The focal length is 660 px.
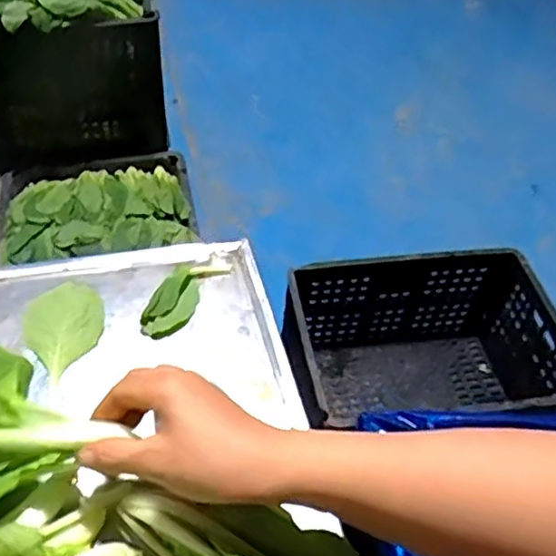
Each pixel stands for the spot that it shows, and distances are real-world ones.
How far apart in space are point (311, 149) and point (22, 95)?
3.474 feet

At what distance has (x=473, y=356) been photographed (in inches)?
56.85

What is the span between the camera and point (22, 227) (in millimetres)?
1069

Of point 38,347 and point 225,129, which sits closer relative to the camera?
point 38,347

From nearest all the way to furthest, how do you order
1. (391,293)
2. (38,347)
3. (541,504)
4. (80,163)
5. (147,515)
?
1. (541,504)
2. (147,515)
3. (38,347)
4. (80,163)
5. (391,293)

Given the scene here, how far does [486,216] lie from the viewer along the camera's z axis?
69.60 inches

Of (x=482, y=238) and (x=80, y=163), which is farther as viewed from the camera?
(x=482, y=238)

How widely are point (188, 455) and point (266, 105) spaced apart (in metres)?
1.777

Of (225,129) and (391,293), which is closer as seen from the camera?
(391,293)

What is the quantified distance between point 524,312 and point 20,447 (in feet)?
3.597

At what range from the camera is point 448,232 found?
70.58 inches

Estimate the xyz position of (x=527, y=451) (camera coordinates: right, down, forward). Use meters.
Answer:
(0.129, 0.090, 0.364)

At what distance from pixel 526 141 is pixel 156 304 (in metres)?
1.382

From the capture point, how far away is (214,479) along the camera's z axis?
0.361m

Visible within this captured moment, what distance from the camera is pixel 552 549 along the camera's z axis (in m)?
0.346

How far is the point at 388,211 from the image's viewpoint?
5.686 ft

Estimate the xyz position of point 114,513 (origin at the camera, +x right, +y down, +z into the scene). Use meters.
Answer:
(-0.106, 0.152, 0.425)

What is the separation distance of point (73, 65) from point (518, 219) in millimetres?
1188

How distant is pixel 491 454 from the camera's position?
36.8cm

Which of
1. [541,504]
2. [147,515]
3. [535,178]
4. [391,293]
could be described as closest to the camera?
[541,504]

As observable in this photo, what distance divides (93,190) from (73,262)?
590 millimetres

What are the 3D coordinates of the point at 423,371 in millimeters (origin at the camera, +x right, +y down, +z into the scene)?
(299, 193, 1420)

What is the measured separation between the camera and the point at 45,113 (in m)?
1.136
